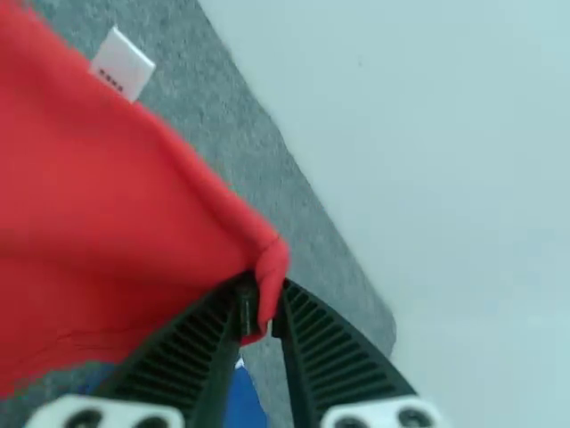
the point at (250, 404) or the point at (185, 28) in front ... the point at (250, 404)
camera depth of the point at (253, 382) ... 40 cm
the point at (290, 294) camera range ... 12 cm
the point at (418, 301) depth from viewpoint ... 66 cm
the point at (446, 58) or the point at (302, 106) farther away ... the point at (302, 106)
direct distance the point at (418, 301)–the point at (185, 28) ... 52 cm
